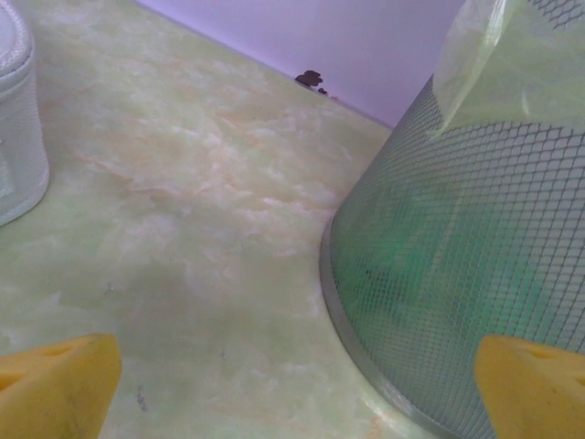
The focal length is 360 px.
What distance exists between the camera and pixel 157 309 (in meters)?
0.20

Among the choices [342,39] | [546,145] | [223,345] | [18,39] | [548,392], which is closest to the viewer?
[548,392]

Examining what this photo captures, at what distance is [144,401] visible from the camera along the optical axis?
0.566 feet

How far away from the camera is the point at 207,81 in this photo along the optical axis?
1.116 feet

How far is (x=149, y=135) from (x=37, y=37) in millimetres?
128

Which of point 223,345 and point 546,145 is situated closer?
point 546,145

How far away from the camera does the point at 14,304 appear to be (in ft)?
0.57

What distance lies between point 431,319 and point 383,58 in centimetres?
33.3

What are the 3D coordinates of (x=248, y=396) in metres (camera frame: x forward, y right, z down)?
(0.193, -0.024, 0.096)

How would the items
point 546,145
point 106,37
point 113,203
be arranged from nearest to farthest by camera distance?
point 546,145 → point 113,203 → point 106,37

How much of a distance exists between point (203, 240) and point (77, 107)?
138mm

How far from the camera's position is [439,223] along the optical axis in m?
0.16

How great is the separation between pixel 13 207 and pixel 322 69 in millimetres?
351

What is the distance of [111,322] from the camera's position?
0.19m

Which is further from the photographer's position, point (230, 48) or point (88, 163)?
point (230, 48)

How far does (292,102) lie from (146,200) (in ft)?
0.67

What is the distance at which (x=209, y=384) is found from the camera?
18.9cm

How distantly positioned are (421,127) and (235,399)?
0.17 metres

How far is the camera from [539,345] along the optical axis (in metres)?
0.08

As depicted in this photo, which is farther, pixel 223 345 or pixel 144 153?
pixel 144 153

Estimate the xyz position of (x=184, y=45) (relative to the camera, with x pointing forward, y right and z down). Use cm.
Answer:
(36.1, -11.0, -17.6)

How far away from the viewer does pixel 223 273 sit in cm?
23.0

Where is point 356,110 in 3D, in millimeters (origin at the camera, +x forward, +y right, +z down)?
(456, 82, -138)
